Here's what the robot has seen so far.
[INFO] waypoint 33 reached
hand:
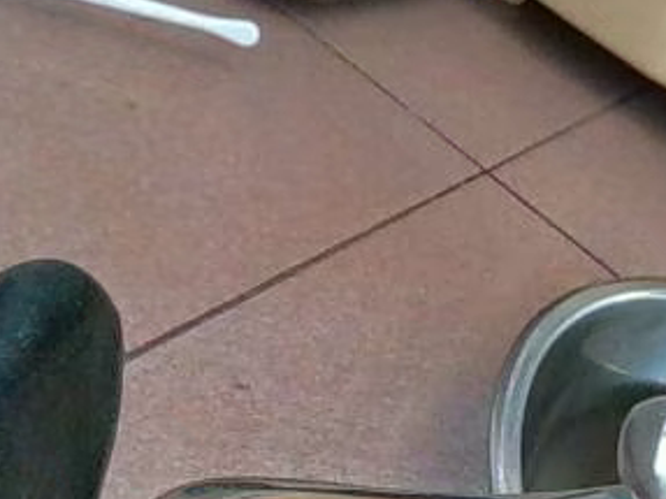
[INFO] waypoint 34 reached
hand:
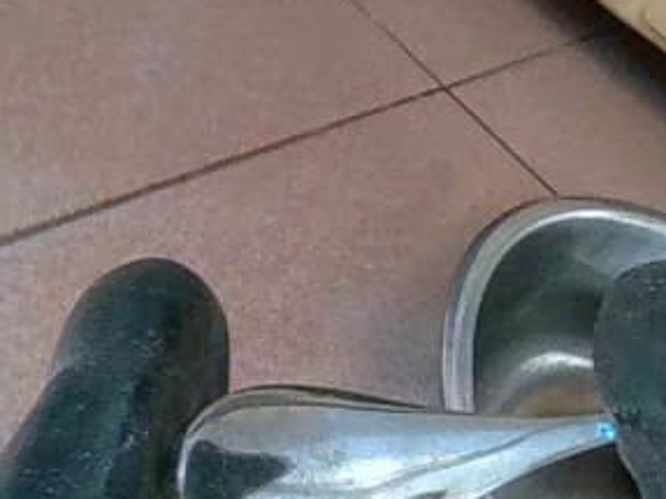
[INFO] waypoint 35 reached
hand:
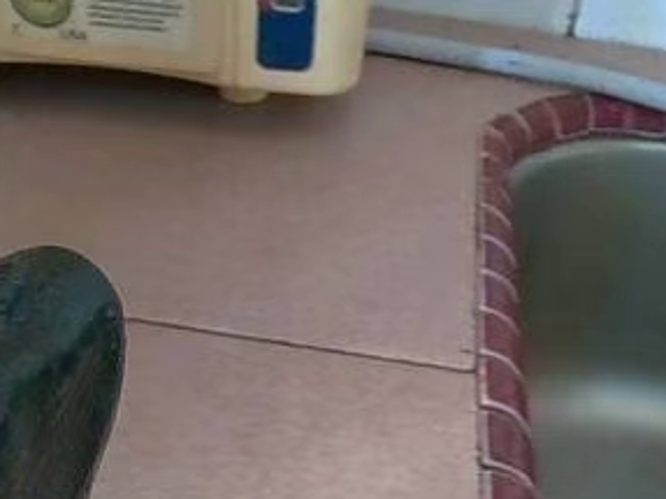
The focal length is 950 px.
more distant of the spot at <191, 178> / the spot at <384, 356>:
The spot at <191, 178>.
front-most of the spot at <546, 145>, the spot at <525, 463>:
The spot at <525, 463>.
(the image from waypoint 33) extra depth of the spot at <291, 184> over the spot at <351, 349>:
3.5 cm.
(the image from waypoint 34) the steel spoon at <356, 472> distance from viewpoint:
7.8 cm.
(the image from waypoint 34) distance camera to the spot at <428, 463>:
8.1 cm.
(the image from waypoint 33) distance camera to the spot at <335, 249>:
22.6 cm.
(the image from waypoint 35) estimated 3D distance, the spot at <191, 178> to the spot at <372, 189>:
5.9 cm.
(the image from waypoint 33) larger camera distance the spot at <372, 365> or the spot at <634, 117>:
The spot at <634, 117>.
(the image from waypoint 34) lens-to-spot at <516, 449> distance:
8.9 cm.
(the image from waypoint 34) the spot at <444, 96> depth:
27.0 cm.
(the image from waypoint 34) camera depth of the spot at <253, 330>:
17.4 cm.
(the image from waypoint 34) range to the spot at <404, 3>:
29.6 cm.
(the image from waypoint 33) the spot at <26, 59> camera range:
23.1 cm.
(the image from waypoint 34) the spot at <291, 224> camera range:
19.9 cm.
